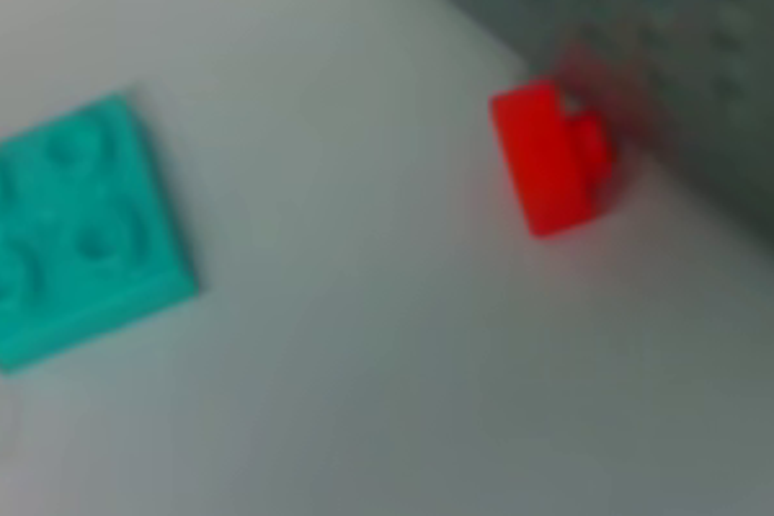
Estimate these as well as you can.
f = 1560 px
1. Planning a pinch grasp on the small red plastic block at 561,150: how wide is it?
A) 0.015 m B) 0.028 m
A
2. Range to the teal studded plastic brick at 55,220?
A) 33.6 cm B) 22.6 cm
B
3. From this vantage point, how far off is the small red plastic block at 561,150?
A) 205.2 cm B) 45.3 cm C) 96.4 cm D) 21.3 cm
D
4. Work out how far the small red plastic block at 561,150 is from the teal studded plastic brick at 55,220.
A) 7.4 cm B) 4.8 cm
A
